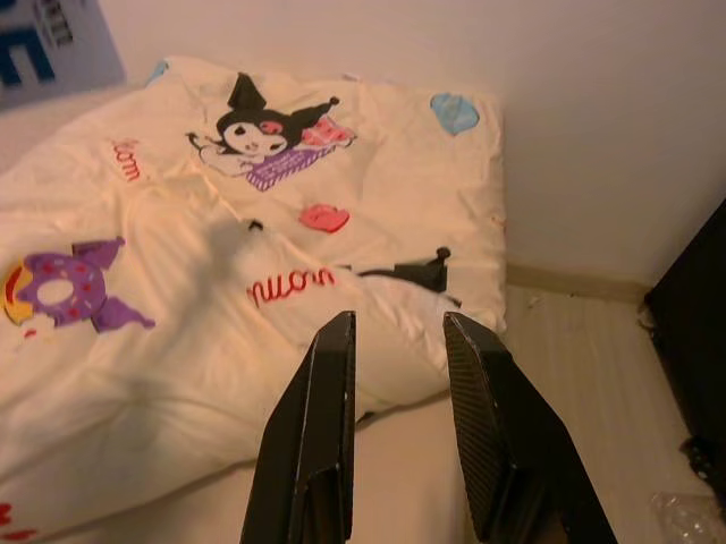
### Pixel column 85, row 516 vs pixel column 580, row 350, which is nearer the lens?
Pixel column 85, row 516

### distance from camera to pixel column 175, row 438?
0.369 m

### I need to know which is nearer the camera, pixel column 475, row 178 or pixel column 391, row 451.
Pixel column 391, row 451

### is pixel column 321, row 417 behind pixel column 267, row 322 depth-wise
No

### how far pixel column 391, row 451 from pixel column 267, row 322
0.171 m

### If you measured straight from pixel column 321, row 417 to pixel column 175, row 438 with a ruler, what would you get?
0.344 m

